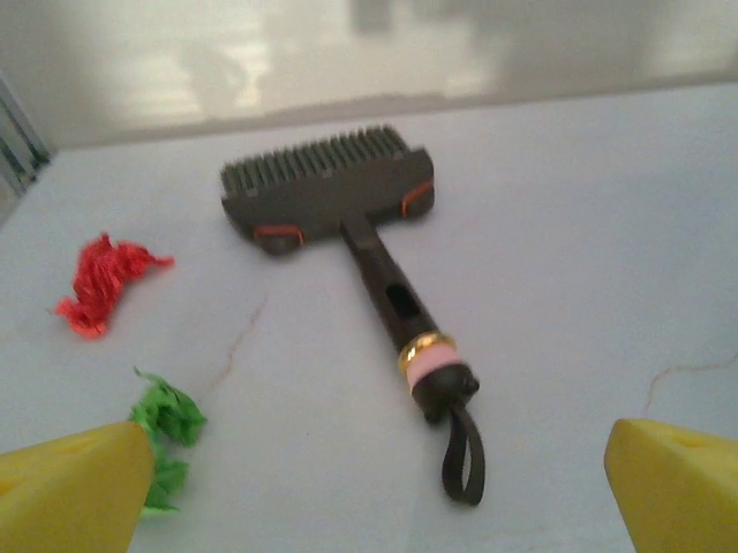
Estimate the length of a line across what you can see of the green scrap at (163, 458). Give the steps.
Actual size ≈ 5.0 cm
Edge pixels: (158, 512), (171, 386)
Size in the image = √((171 − 158)² + (512 − 386)²) = 127 px
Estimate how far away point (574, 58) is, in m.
0.436
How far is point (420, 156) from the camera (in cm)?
33.3
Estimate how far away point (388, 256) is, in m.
0.260
